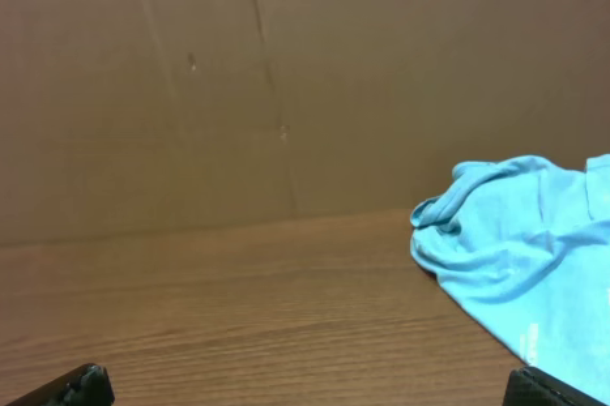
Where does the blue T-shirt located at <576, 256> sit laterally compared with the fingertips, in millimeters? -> right: 231mm
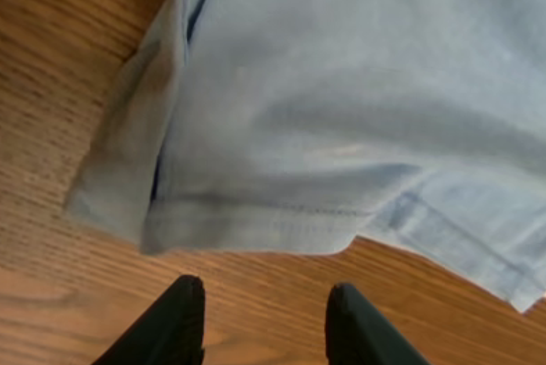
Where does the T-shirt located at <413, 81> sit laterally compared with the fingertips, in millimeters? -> right: 49mm
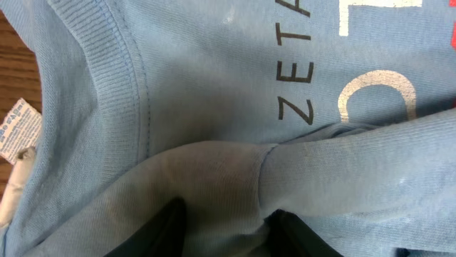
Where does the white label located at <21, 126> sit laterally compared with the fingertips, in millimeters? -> left: 92mm
